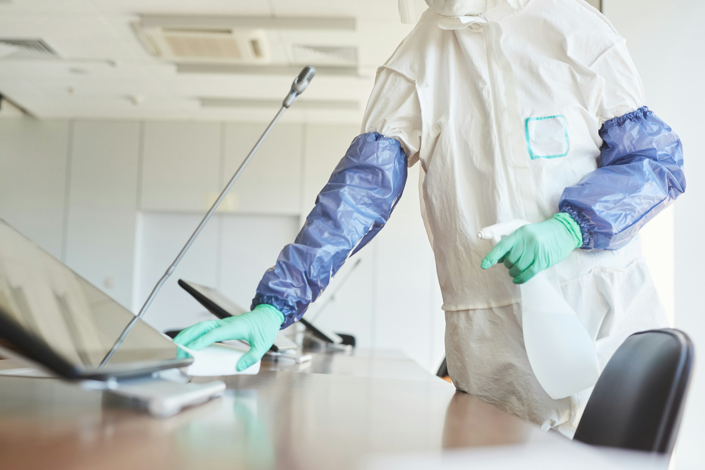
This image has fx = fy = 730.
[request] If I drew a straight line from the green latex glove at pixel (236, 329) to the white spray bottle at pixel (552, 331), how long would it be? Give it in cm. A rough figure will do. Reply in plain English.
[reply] In the real scene, the green latex glove at pixel (236, 329) and the white spray bottle at pixel (552, 331) are separated by 45cm, point to point.
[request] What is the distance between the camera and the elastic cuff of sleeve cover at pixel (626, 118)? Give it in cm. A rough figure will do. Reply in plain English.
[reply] From the lens, the elastic cuff of sleeve cover at pixel (626, 118) is about 115cm away.
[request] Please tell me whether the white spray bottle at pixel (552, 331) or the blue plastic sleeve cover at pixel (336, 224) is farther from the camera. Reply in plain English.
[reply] Comparing the white spray bottle at pixel (552, 331) with the blue plastic sleeve cover at pixel (336, 224), the object at greater depth is the blue plastic sleeve cover.
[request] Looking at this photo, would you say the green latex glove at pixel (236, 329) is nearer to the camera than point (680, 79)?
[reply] Yes
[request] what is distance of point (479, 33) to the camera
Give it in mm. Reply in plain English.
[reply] Point (479, 33) has a depth from the camera of 1223mm.
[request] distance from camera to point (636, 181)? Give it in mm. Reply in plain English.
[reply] The camera sees point (636, 181) at a depth of 1089mm.
